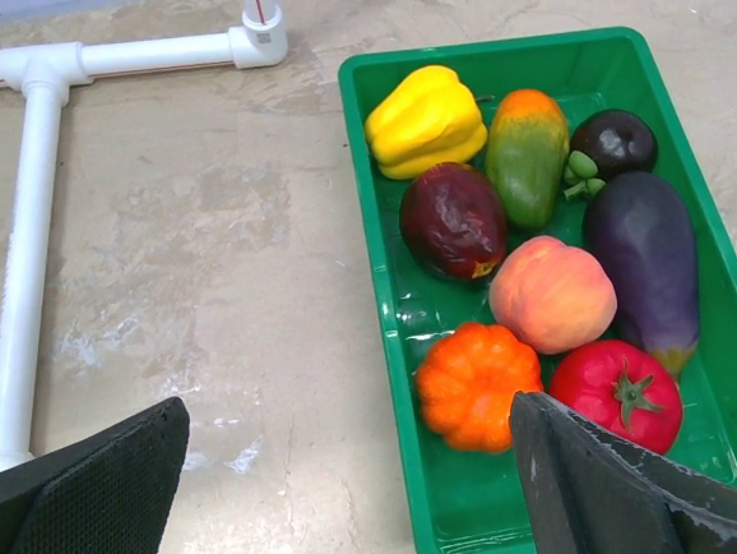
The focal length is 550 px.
**Knock the red tomato seen at [613, 383] into the yellow pepper seen at [425, 128]: which way does the yellow pepper seen at [425, 128] go on camera, right or left?**
Left

**Is a left pan the correct fix for the red tomato seen at [613, 383] being off-centre?**
No

